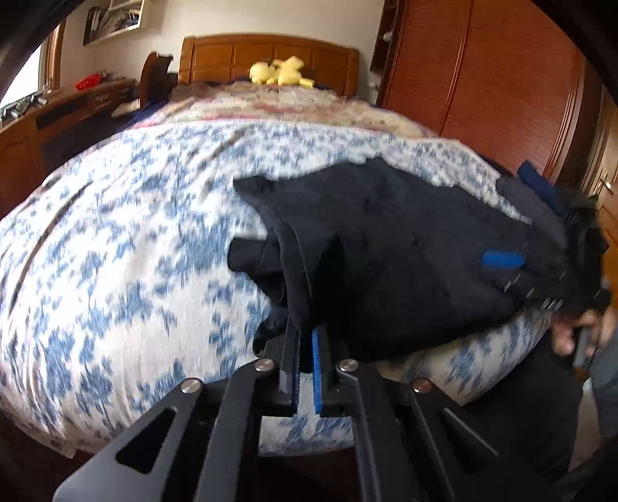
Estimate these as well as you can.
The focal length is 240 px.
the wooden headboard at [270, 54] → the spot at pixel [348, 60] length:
67.2 centimeters
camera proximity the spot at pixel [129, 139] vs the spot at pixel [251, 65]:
the spot at pixel [129, 139]
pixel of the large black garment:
[386, 247]
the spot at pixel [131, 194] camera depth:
28.0 centimeters
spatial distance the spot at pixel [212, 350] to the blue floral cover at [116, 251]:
15.9 centimeters
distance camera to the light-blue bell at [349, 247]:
light-blue bell not visible
